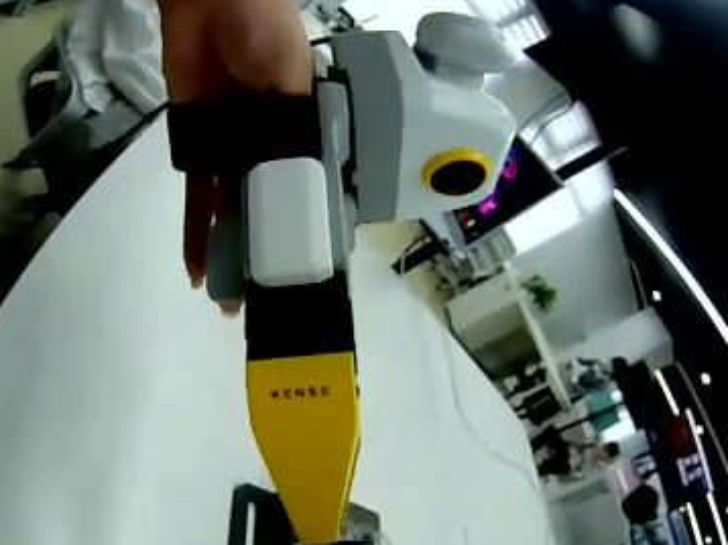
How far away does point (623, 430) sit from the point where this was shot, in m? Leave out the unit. 3.42
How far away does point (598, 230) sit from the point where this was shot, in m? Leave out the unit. 4.74
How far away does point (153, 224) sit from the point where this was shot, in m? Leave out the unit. 0.31
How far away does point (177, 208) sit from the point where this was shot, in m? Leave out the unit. 0.35
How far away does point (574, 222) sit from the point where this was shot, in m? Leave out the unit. 4.75
